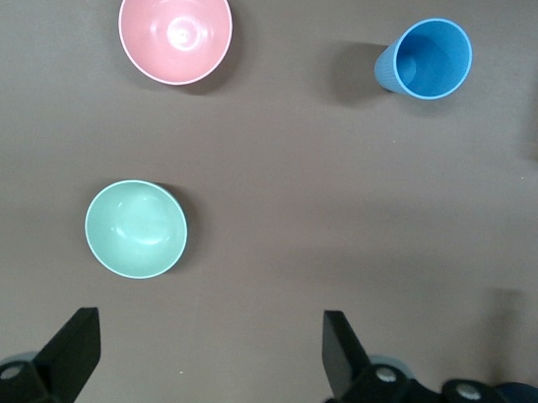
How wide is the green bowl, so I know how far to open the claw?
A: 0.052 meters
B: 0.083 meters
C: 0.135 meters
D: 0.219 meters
C
